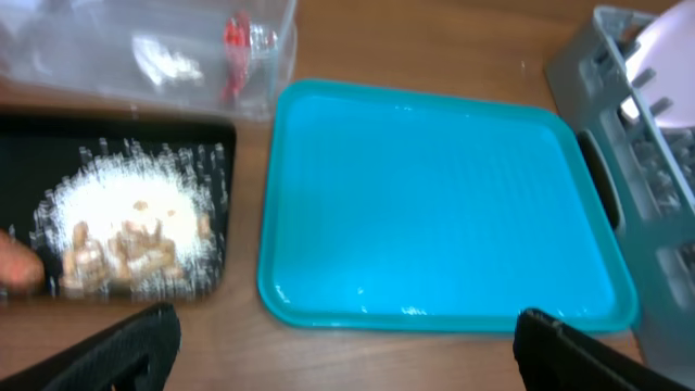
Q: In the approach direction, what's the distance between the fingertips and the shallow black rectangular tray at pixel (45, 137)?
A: 288 millimeters
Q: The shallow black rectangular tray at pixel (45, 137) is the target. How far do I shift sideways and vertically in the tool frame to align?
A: 322 millimeters left, 34 millimeters down
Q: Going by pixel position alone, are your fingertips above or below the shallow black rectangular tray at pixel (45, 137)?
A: below
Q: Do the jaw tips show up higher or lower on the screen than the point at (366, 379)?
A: higher
